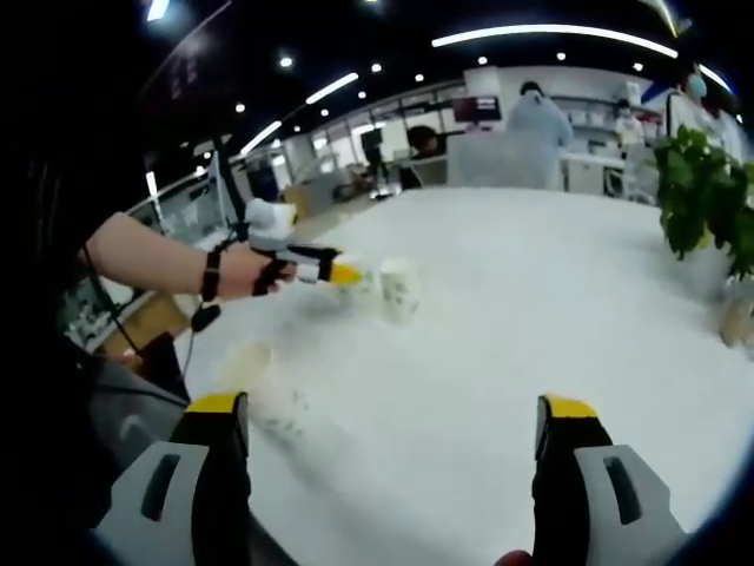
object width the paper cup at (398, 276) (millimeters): 52
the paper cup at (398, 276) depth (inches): 12.8
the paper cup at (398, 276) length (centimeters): 8.8
